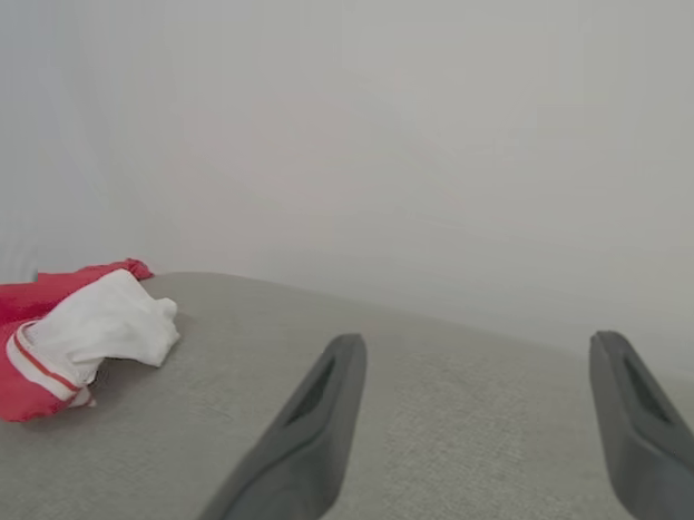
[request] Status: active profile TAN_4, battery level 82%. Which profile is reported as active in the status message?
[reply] TAN_4
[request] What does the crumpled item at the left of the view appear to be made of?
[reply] Fabric
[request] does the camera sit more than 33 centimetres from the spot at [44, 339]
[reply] yes
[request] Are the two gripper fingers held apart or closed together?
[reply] Held apart
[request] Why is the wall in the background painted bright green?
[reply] The wall is not bright green; it is a pale grey or off-white colour.
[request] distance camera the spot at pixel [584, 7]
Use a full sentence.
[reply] The spot at pixel [584, 7] has a depth from the camera of 39.0 centimetres.
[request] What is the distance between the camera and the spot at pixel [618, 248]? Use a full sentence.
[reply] The camera is separated from the spot at pixel [618, 248] by 45.4 centimetres.
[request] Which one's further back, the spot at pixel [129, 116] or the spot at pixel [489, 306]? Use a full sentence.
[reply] Of the spot at pixel [129, 116] and the spot at pixel [489, 306], the one sitting further away is the spot at pixel [129, 116].
